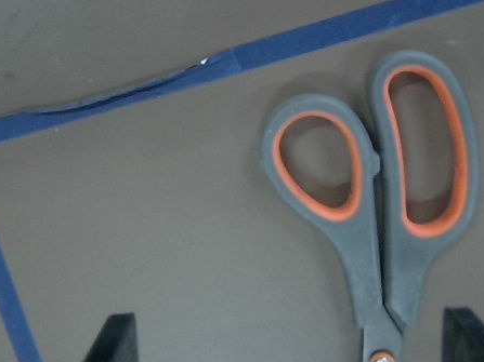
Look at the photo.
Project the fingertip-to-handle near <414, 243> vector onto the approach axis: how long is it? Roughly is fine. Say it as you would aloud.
thirty-five millimetres
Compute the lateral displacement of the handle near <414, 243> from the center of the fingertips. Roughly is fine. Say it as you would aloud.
right fifty-one millimetres
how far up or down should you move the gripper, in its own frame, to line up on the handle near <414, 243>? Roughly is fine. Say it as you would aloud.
up fourteen millimetres
